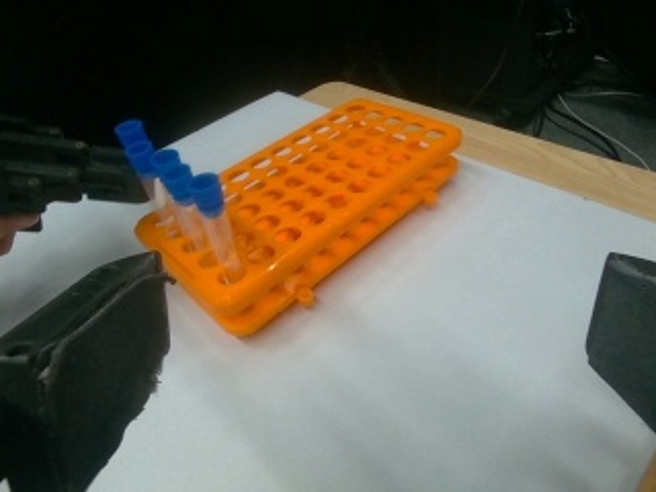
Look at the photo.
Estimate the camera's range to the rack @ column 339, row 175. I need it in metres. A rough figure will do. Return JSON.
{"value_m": 0.34}
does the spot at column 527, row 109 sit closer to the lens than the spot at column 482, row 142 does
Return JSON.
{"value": false}
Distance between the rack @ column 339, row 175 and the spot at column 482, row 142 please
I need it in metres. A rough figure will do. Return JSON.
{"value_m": 0.21}
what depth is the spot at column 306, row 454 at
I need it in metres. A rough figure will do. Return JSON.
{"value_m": 0.23}
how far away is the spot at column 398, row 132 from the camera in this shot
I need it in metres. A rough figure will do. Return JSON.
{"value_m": 0.37}
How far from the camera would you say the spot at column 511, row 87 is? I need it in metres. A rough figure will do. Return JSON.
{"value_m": 1.47}
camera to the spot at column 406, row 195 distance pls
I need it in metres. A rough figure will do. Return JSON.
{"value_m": 0.35}
